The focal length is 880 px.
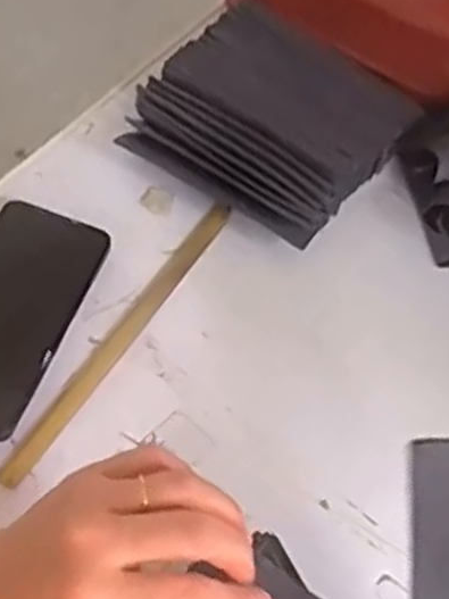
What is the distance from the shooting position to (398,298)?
61.7 cm

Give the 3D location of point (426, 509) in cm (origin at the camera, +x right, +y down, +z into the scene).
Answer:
(7.7, 8.0, 33.4)

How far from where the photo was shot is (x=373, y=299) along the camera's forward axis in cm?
61.5

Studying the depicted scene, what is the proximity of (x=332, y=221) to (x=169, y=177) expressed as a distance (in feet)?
0.387

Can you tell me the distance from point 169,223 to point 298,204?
0.292 ft

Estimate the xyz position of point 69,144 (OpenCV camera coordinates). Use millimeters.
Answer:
(-111, -109, 648)

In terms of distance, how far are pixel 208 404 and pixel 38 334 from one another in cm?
11.5

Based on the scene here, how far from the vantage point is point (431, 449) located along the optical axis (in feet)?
1.096

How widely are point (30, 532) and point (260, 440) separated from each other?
0.217 m

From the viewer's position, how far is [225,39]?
660 millimetres

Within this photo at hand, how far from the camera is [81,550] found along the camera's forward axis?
32.9 cm

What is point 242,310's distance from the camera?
59.7 cm

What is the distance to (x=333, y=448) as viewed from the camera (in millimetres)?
550

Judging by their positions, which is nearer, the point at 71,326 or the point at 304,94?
the point at 71,326

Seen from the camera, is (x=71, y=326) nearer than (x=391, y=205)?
Yes

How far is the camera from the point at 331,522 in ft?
1.686

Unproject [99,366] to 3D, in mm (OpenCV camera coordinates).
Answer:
(-80, 43, 558)

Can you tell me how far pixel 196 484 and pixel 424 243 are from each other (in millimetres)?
341

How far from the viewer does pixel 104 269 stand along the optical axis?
59.5 centimetres

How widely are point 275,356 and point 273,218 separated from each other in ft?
0.333
